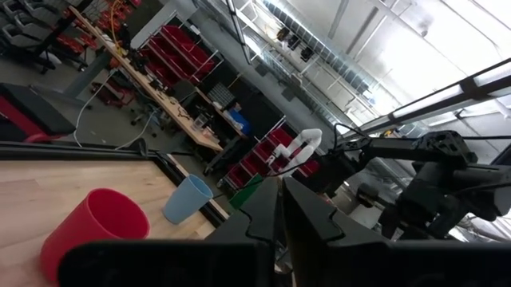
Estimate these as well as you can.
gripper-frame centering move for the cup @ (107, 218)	21.3 cm left and 15.4 cm down
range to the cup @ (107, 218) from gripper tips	32.8 cm
